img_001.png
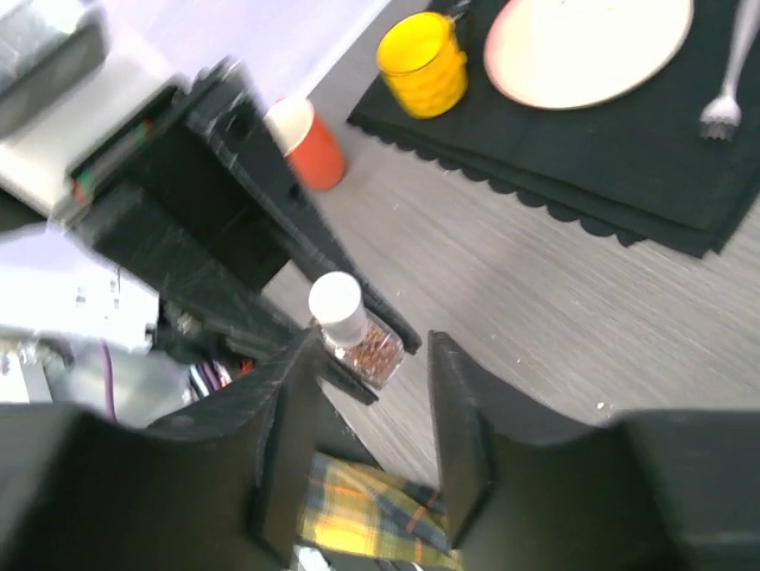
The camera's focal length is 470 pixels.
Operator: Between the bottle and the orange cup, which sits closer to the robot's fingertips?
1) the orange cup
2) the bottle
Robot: 2) the bottle
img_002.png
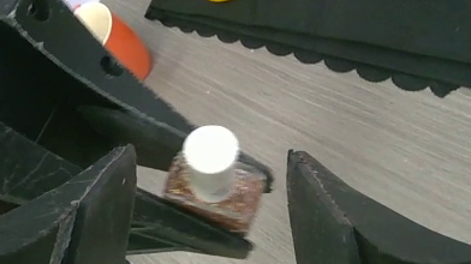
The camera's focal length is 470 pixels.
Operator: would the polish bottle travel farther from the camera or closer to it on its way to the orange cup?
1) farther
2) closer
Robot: 1) farther
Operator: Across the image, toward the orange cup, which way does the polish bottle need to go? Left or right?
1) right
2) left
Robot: 2) left
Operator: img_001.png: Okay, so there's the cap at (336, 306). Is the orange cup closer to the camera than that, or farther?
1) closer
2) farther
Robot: 2) farther
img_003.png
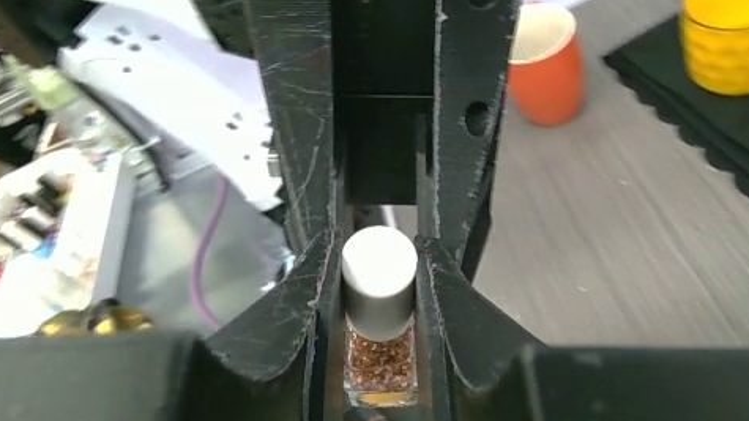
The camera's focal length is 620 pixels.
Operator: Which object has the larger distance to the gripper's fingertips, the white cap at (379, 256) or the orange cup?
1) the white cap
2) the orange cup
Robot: 2) the orange cup
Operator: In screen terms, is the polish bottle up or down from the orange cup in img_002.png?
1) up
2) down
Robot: 2) down
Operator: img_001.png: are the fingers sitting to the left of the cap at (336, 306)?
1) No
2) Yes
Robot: 1) No
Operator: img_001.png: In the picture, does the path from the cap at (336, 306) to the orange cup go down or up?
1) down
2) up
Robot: 2) up
